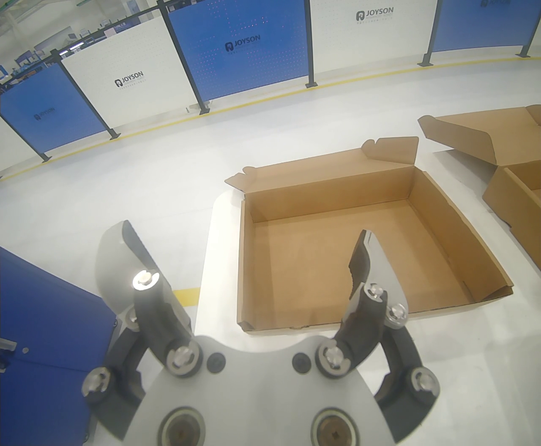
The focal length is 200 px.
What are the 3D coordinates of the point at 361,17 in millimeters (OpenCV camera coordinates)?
(1142, -2360, 2132)

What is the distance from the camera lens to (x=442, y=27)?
213.6 cm

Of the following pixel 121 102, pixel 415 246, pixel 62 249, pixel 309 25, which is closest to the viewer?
pixel 415 246

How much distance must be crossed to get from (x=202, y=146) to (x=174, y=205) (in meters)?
0.91

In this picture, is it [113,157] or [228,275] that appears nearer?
[228,275]

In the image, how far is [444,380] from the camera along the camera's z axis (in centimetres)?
20.9

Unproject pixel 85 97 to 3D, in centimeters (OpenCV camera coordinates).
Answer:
(-246.3, -174.2, 261.8)

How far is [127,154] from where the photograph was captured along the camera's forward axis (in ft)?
8.61

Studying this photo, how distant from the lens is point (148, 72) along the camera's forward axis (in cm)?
248.6

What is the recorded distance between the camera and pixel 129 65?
239.4 centimetres

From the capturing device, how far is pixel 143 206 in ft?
6.00

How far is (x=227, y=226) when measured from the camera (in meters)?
0.43

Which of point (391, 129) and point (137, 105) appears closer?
point (391, 129)

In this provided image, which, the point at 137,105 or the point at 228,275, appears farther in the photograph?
the point at 137,105

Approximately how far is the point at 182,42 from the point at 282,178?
2.87 m

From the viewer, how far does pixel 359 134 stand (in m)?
1.77

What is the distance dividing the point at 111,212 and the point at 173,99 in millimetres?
1904

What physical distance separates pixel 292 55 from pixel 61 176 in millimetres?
3547

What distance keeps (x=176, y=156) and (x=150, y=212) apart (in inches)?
33.58

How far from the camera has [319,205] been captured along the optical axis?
393 mm

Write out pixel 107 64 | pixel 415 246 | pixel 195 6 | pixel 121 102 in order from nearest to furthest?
pixel 415 246 → pixel 195 6 → pixel 107 64 → pixel 121 102

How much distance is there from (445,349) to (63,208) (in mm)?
3098

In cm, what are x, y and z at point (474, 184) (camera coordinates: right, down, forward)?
(41.3, -7.4, 36.6)
